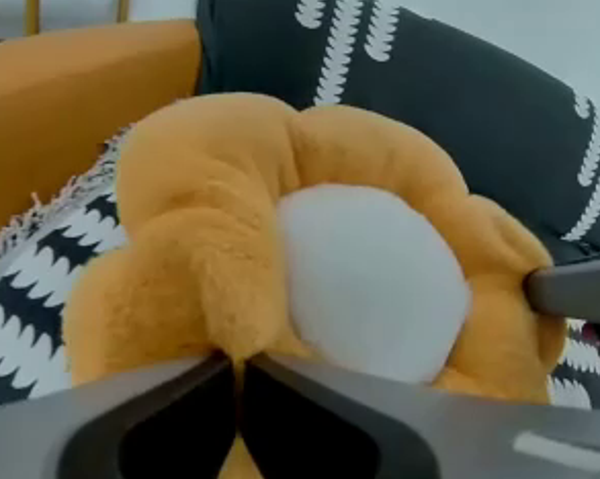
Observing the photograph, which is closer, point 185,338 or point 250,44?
point 185,338

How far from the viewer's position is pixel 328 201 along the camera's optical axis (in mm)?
161

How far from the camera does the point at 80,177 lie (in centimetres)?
26.8

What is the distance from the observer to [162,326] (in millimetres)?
102

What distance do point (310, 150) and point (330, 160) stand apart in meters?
0.014

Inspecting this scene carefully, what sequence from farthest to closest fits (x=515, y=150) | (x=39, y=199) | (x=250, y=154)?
(x=515, y=150) → (x=39, y=199) → (x=250, y=154)

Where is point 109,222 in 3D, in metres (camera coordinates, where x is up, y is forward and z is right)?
(0.014, 0.259, -0.181)

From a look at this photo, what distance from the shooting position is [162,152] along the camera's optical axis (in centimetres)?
12.4

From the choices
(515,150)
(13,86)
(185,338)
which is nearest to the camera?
(185,338)

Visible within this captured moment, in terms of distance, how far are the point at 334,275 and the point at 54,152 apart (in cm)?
27.6

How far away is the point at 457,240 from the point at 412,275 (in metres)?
0.051

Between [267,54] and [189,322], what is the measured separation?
522 millimetres

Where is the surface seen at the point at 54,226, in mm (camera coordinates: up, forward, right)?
(8, 223, -219)

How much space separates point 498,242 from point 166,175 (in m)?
0.191

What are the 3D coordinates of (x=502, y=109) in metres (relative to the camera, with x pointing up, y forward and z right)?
(0.231, 0.519, 0.390)

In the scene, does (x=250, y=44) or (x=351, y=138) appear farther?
(x=250, y=44)

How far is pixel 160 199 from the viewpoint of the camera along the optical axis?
4.69 inches

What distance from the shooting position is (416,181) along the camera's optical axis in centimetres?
19.6

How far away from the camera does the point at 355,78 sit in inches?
19.84

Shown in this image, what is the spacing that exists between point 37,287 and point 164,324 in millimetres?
180

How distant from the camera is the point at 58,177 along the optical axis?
0.240 metres

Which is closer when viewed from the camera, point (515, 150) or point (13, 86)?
point (13, 86)

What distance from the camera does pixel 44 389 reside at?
0.157 meters
